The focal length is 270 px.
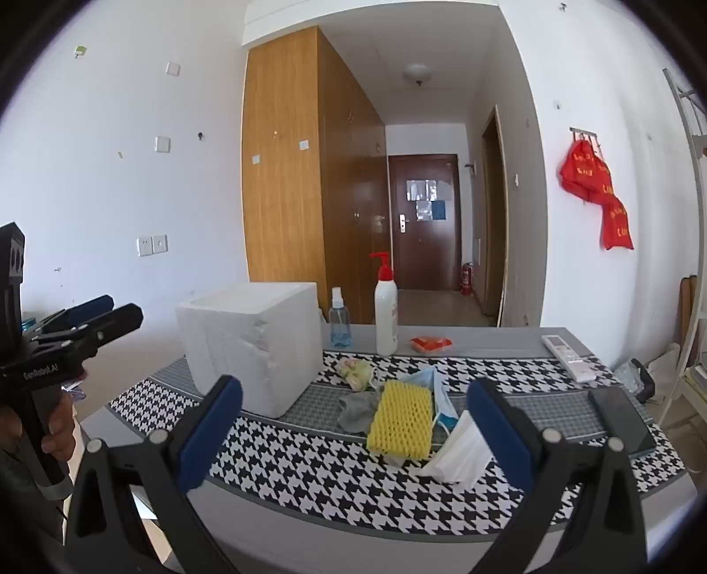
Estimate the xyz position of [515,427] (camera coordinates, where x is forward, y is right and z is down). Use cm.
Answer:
(6.8, 5.1, 4.0)

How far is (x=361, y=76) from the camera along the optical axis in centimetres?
200.1

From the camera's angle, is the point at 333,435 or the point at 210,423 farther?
the point at 333,435

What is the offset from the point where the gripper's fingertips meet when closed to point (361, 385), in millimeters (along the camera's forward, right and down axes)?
(277, 11, 96)

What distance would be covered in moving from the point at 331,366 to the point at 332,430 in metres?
0.18

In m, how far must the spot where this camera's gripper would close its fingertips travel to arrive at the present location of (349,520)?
0.18

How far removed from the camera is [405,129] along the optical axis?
339.9cm

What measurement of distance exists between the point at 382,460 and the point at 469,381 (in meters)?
0.22

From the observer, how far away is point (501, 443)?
7.2 centimetres

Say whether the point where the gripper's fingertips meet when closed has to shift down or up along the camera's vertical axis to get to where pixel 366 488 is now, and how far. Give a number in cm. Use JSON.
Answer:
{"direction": "down", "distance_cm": 15.8}

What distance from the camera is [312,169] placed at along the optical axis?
146.4 centimetres

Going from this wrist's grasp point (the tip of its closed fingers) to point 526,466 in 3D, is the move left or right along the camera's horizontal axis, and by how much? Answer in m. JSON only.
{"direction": "right", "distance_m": 0.049}

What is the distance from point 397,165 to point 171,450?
4133 millimetres

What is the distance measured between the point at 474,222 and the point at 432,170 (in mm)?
965

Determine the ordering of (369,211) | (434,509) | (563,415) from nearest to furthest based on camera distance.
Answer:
(434,509), (563,415), (369,211)

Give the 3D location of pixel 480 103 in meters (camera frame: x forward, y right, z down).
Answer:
(2.051, 1.325, -2.076)

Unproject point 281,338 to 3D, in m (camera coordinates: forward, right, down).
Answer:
(0.349, -0.097, 0.051)

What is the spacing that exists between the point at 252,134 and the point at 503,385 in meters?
1.93

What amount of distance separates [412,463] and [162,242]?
1.39 metres

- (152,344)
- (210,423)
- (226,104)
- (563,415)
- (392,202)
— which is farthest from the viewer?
(392,202)

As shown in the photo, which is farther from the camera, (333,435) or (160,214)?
(160,214)

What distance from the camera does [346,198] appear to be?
192.2cm

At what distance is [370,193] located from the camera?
2.69 meters

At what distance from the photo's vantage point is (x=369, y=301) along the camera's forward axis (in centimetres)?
272.0

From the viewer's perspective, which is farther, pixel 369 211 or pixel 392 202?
pixel 392 202

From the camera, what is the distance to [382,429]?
0.28 metres

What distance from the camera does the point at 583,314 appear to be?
3.687 feet
